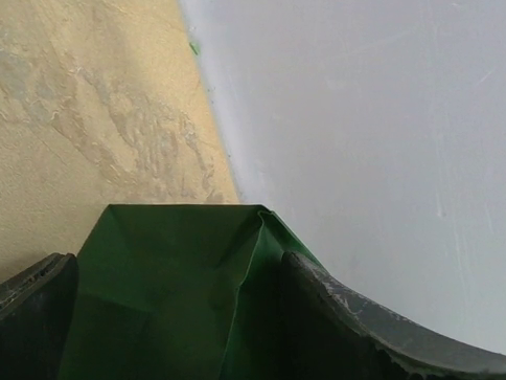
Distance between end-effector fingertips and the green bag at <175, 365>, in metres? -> 0.033 m
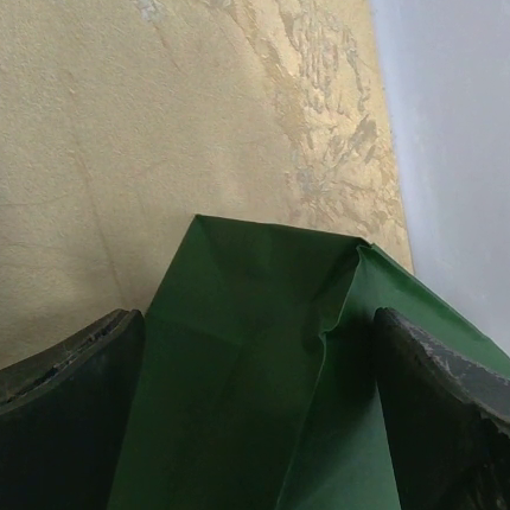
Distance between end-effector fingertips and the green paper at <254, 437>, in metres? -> 0.034 m
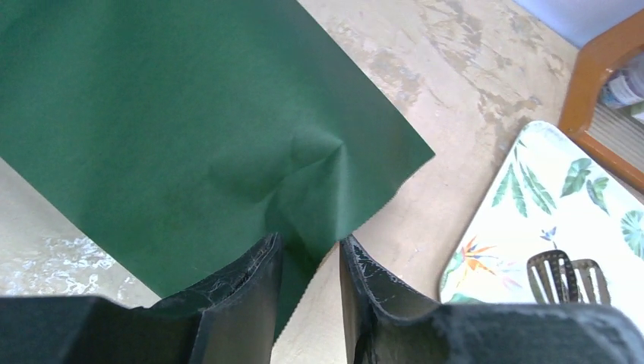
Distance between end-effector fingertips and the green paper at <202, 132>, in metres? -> 0.104 m
